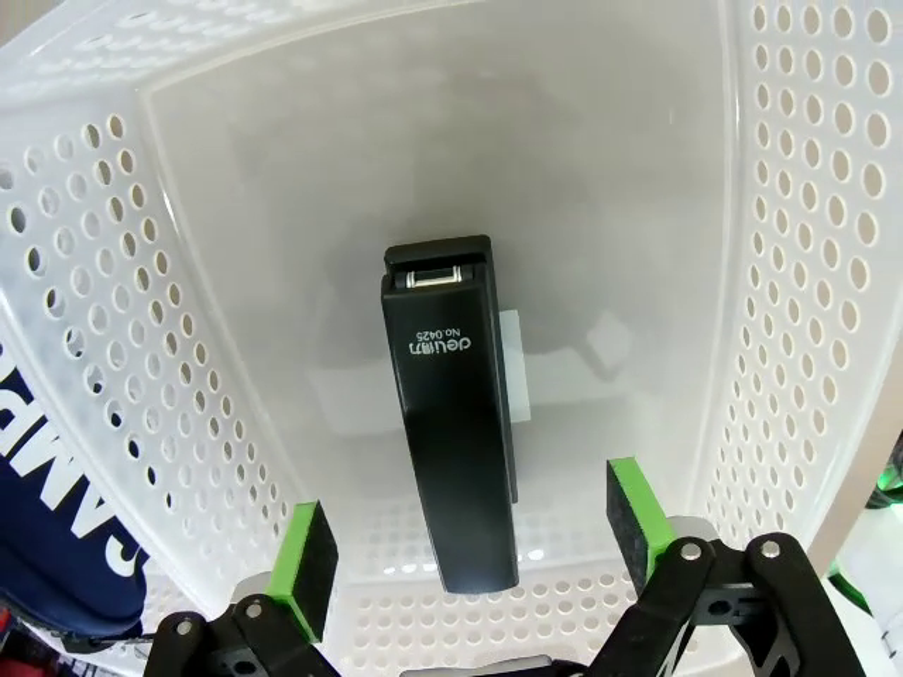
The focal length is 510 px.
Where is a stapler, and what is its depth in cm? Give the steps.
Pixel: (455, 421)
Edge pixels: (404, 423), (507, 411)
Size in the image = √((507 − 404)² + (423 − 411)²) = 104 px
Physical size ≈ 2.9 cm
Depth = focal length × physical size / size in the image = 510 × 2.9 / 104 = 14.2 cm
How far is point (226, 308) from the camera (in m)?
0.170
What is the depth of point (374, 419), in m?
0.197
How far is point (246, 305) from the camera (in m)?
0.169
